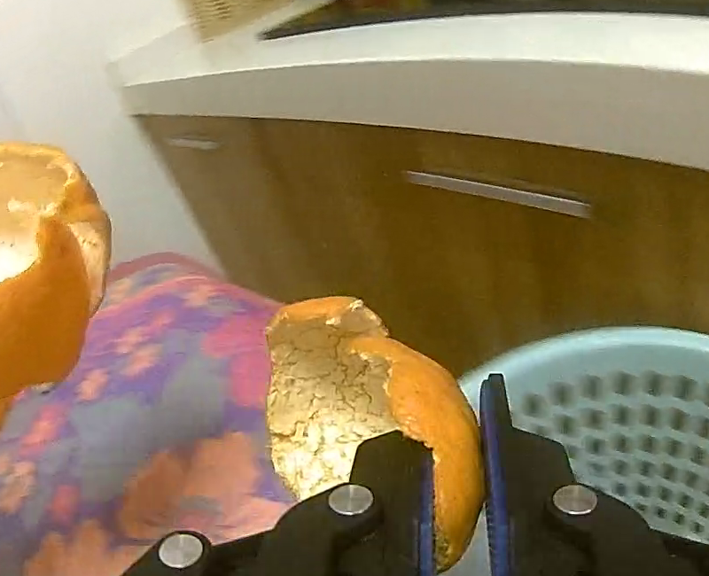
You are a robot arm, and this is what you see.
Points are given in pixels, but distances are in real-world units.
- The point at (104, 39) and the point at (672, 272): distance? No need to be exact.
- about 854 mm
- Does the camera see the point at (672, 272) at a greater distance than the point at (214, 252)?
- no
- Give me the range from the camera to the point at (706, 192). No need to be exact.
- about 236 mm
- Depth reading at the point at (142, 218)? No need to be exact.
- about 889 mm
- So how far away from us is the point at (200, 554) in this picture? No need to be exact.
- about 68 mm
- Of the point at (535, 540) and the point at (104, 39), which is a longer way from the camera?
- the point at (104, 39)
